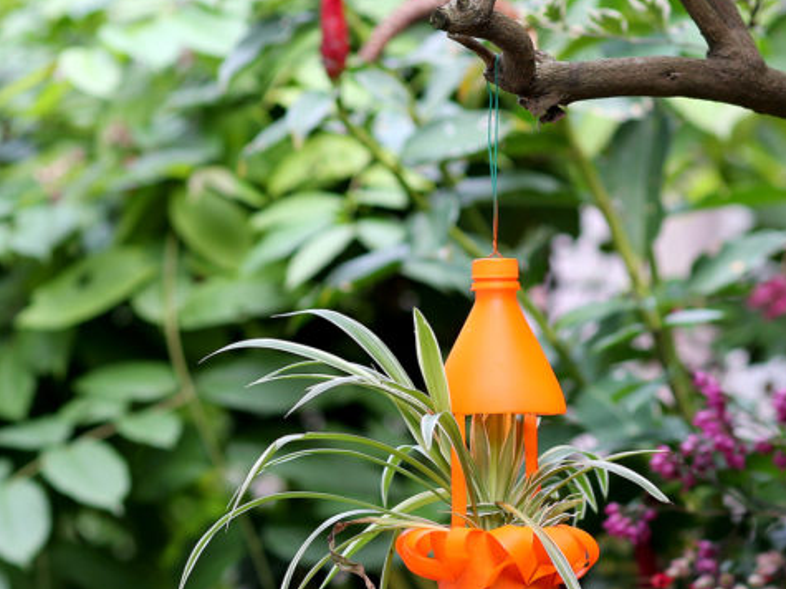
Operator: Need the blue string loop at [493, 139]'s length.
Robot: About 0.13 meters
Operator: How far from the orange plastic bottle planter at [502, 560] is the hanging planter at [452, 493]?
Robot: About 0.09 meters
